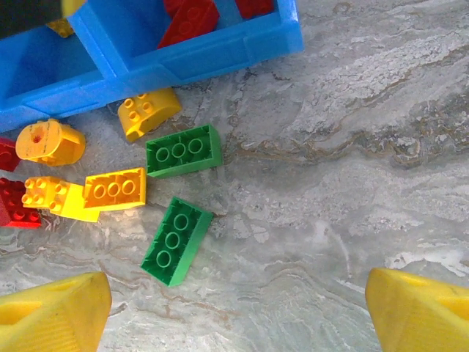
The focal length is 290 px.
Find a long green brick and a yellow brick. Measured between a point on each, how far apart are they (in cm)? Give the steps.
Long green brick: pixel (183, 229), depth ≈ 22.6 cm
Yellow brick: pixel (142, 113), depth ≈ 27.0 cm
Offset in the image plane ≈ 11.2 cm
Depth offset = 27.0 − 22.6 = 4.4 cm
Distance = √(offset in the image plane² + depth offset²) = √(11.2² + 4.4²) = 12.0 cm
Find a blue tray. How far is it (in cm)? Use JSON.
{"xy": [105, 71], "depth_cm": 23.8}
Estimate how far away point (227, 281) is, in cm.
22.8
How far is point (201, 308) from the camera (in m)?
0.229
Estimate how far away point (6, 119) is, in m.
0.296
